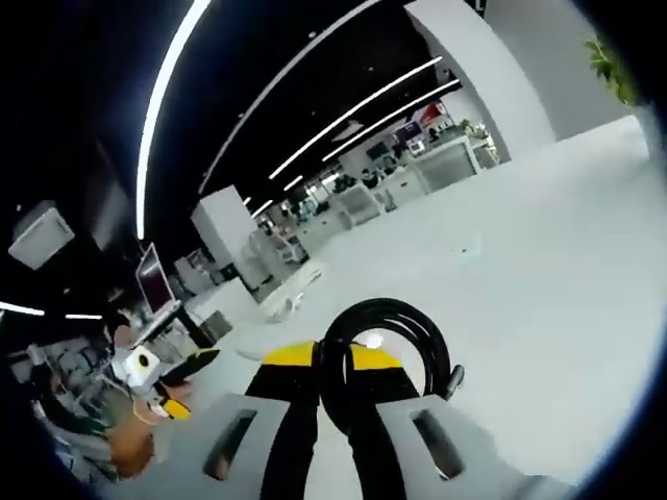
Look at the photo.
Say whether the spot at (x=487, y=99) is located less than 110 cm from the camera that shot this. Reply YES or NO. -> NO
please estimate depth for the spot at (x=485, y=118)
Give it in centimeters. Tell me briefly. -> The range from the camera to the spot at (x=485, y=118) is 182.4 cm.
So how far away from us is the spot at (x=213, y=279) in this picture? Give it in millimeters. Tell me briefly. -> The camera sees the spot at (x=213, y=279) at a depth of 5070 mm.
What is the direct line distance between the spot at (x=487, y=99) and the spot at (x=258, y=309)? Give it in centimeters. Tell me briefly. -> The distance of the spot at (x=487, y=99) from the spot at (x=258, y=309) is about 277.6 cm.
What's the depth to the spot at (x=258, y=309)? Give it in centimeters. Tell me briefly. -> The spot at (x=258, y=309) appears at a camera distance of 71.9 cm.
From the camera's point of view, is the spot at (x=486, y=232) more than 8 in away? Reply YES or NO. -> YES
